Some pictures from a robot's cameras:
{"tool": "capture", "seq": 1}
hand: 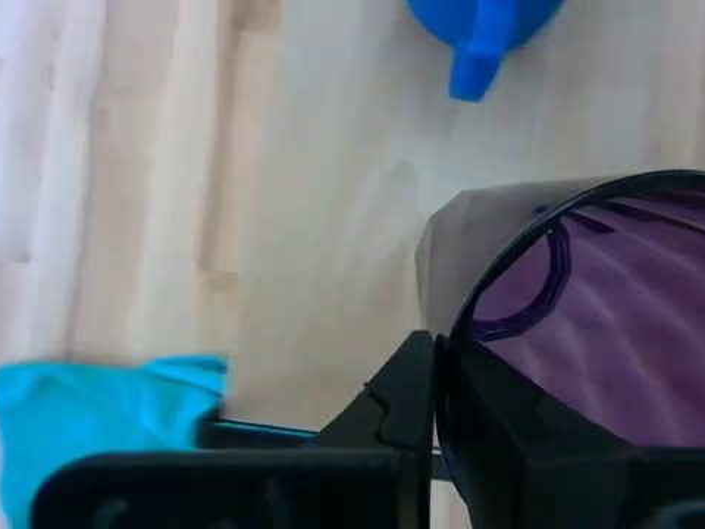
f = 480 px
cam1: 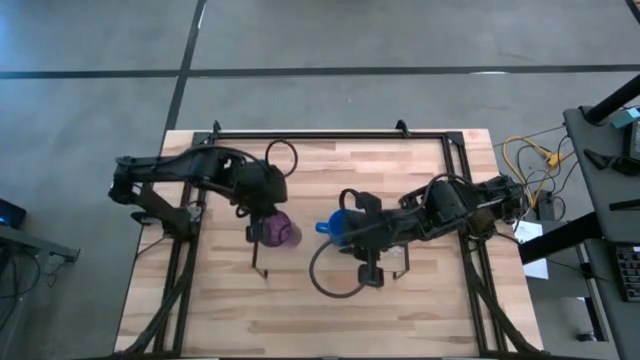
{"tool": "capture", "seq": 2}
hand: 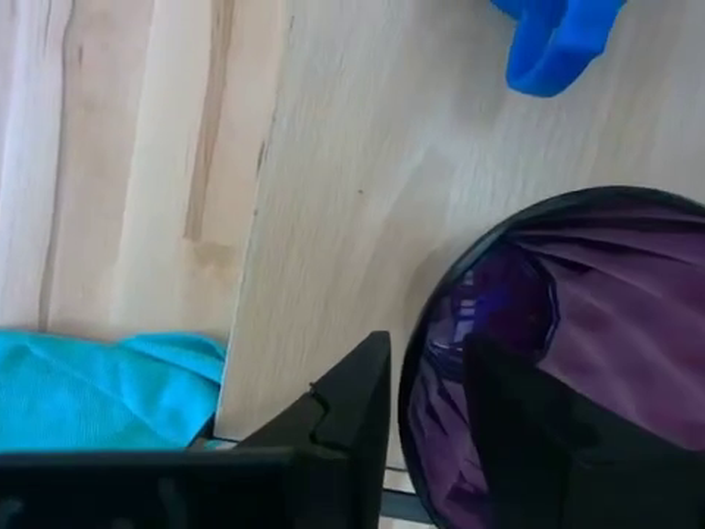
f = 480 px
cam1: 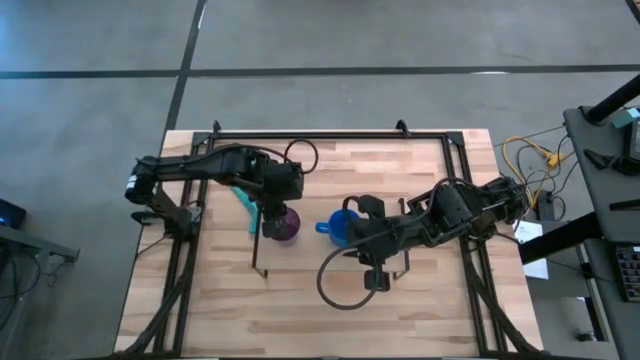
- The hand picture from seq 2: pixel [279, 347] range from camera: 22.4 cm
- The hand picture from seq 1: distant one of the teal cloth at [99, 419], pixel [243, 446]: the teal cloth at [99, 419]
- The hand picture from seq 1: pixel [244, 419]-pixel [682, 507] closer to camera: pixel [682, 507]
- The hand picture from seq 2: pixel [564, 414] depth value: 6.7 cm
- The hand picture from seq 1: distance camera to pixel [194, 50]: 42.6 cm
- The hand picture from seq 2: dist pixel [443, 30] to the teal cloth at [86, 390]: 34.4 cm
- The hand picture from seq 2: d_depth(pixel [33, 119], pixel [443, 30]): 14.8 cm
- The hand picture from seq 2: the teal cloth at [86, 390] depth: 36.2 cm
